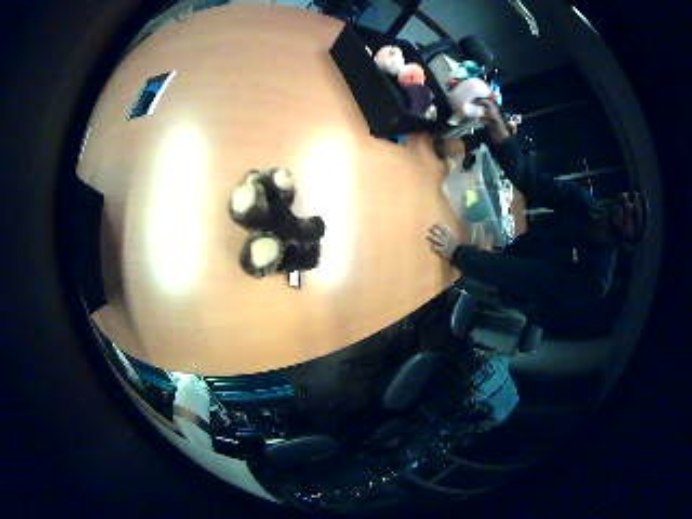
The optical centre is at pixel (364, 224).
(1) distance pixel <277, 247> and pixel <267, 284>
[mm] Leave out the unit.
Solution: 151
(2) What's the distance to pixel <267, 284> from the camera position in mm? Leave out the unit.
Solution: 271
(3) Does pixel <275, 254> lie beyond 81 mm of the camera? Reply YES or NO.
Solution: YES
(4) Which sits in front relative to the camera, pixel <277, 247> or pixel <221, 189>?
Solution: pixel <277, 247>
(5) checking depth order, pixel <251, 200> or pixel <411, 273> nearer the camera?
Solution: pixel <251, 200>
(6) What is the depth value of pixel <286, 256> in mm? Leave out the unit.
Solution: 241
